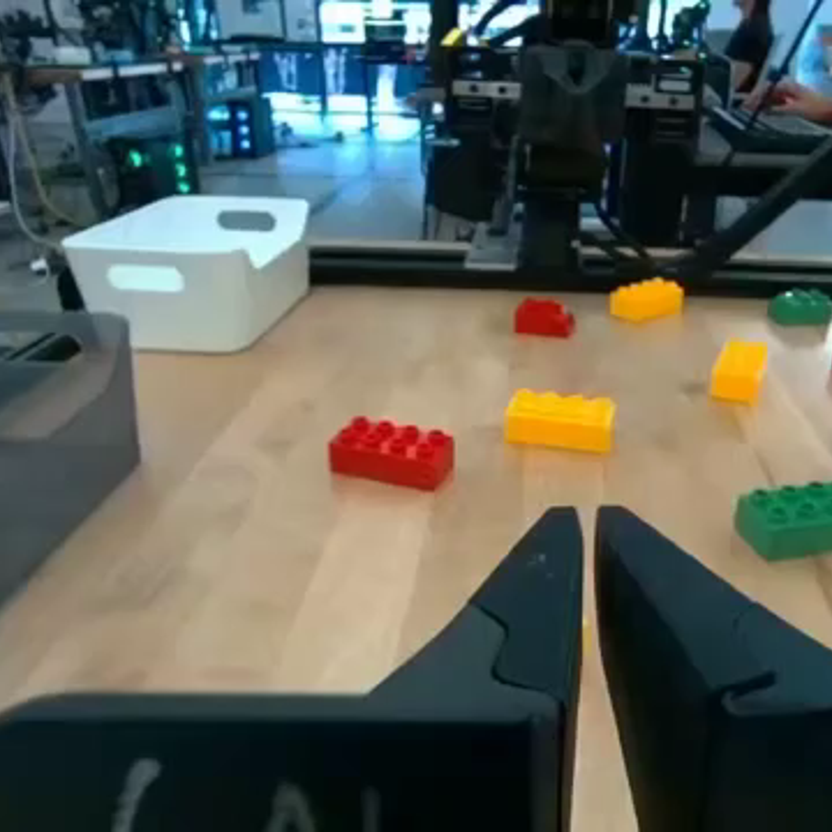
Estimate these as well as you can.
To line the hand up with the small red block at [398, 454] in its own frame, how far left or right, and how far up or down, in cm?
You'd move 7.4 cm to the left and 9.9 cm down.
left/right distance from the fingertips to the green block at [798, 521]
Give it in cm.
Something like 12.4 cm to the right.
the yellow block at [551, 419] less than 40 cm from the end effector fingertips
yes
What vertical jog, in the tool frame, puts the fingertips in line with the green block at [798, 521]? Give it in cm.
In the tool frame, the vertical correction needed to align with the green block at [798, 521] is 11.0 cm down.
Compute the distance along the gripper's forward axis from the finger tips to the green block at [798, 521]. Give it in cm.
The green block at [798, 521] is 22.2 cm ahead.
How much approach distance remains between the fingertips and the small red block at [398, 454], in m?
0.279 m ahead.
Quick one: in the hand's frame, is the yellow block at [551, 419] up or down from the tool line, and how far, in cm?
The TCP, moving up or down in the end effector's frame to center on the yellow block at [551, 419], needs to go 9.4 cm down.
